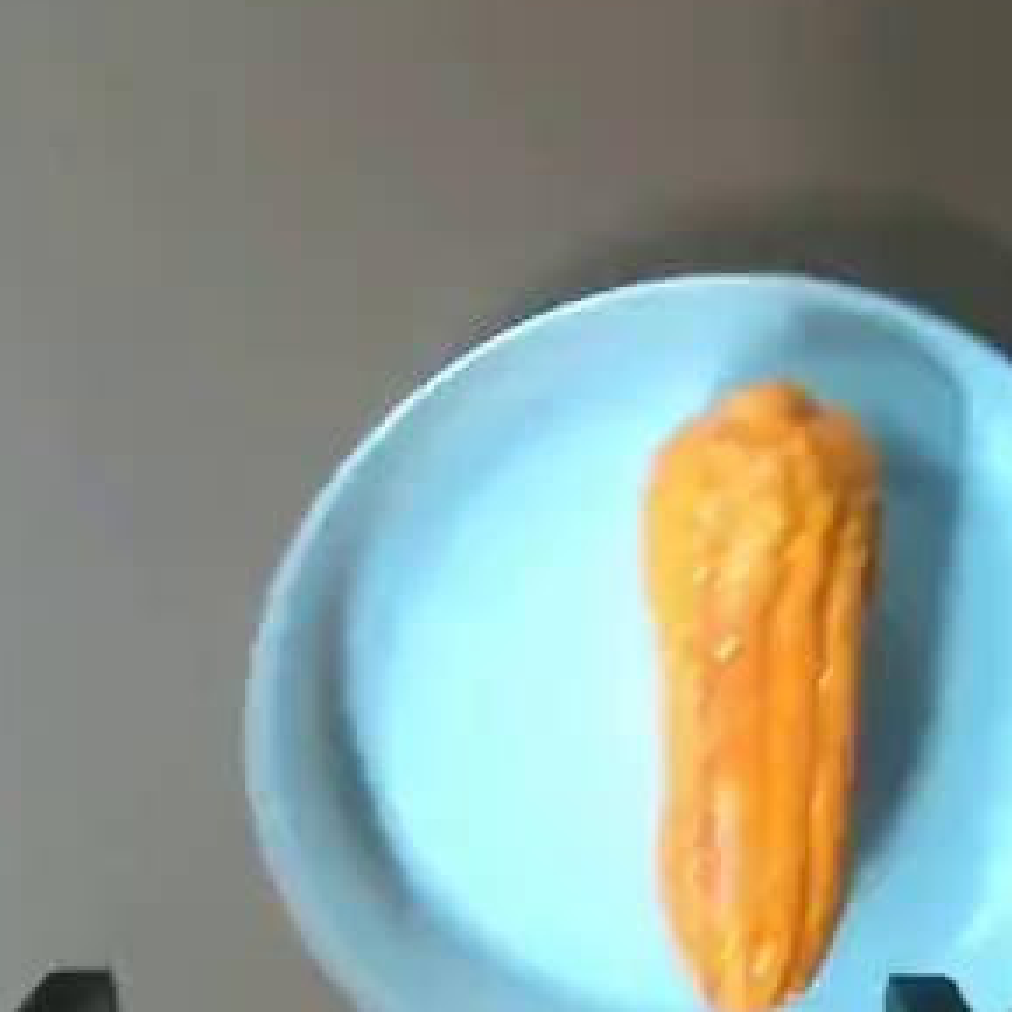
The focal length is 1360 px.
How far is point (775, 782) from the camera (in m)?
0.253
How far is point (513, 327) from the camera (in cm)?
25.3
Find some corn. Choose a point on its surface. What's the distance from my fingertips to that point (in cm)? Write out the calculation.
Where the fingertips would meet: pixel (511, 992), depth ~ 15.6 cm
Corn: pixel (758, 688), depth ~ 24.6 cm
Ahead = object depth - fingertip depth = 24.6 - 15.6 = 9.0 cm
Right of the fingertips ~ 4.0 cm
Down from the fingertips ~ -2.4 cm
Straight-line distance = sqrt(ahead**2 + right**2 + down**2) = sqrt(9.0**2 + 4.0**2 + (-2.4)**2) = 10.1 cm
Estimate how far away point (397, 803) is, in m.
0.289
